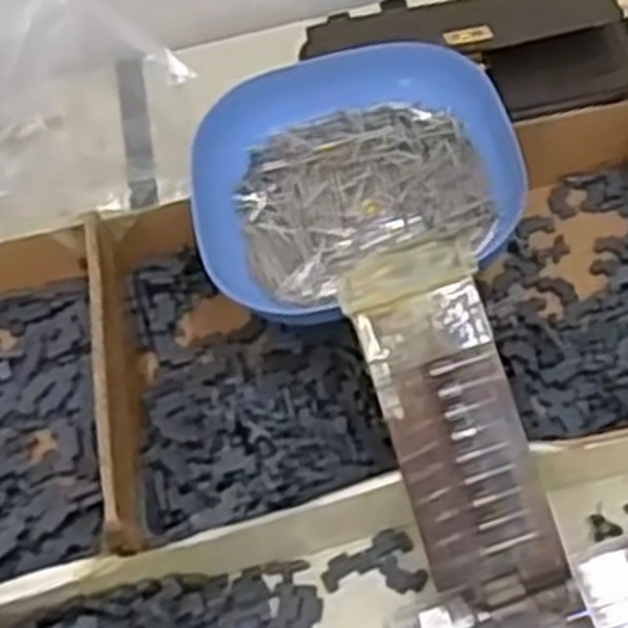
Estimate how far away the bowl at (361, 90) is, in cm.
50.1
